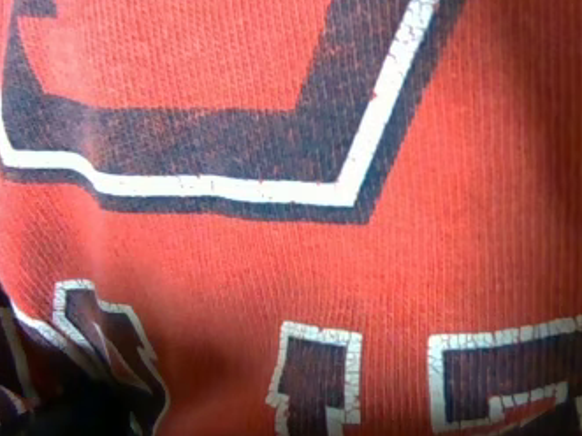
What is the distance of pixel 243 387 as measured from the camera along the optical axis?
3.05 inches

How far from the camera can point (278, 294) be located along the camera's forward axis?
0.233ft

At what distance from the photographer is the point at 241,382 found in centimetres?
7.7

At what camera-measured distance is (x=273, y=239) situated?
0.226ft

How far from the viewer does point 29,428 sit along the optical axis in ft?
0.27

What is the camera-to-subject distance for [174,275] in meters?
0.07

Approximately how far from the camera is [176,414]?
83mm

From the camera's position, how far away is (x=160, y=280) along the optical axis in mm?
75

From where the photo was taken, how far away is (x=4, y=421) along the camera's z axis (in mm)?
87
